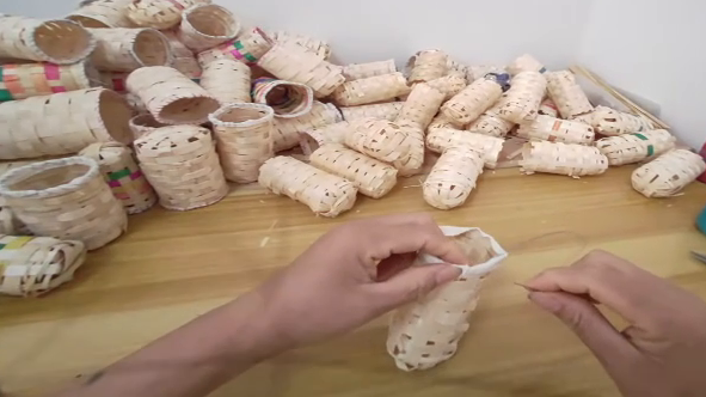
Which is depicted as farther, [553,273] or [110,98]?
[110,98]

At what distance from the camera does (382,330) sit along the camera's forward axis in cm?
31.6

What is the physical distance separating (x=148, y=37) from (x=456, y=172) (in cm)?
45.7

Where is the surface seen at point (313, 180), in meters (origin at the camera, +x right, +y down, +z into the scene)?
(-0.041, -0.027, 0.441)

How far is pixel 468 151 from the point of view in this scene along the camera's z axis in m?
0.468

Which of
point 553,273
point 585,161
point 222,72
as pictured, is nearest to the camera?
point 553,273

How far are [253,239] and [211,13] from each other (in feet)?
1.382

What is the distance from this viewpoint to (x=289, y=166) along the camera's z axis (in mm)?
463

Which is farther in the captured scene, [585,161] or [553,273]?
[585,161]

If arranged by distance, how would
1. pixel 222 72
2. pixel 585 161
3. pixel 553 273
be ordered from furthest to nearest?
pixel 222 72 > pixel 585 161 > pixel 553 273

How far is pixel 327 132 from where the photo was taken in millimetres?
522

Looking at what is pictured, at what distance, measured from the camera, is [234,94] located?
1.642 feet

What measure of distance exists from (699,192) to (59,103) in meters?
0.760

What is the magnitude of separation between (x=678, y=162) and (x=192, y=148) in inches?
22.91

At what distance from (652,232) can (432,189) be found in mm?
255

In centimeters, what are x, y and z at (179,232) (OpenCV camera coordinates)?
(-16.7, 3.6, 45.6)

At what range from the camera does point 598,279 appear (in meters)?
0.197

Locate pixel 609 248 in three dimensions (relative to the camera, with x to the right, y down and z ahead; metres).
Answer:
(0.264, 0.073, 0.382)

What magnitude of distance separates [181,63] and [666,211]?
69.1 centimetres

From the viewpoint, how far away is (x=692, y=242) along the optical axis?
1.239 ft

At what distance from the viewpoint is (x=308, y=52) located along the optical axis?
1.695ft

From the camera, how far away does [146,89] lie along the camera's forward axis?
44.4 cm

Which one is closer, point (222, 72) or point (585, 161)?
point (585, 161)
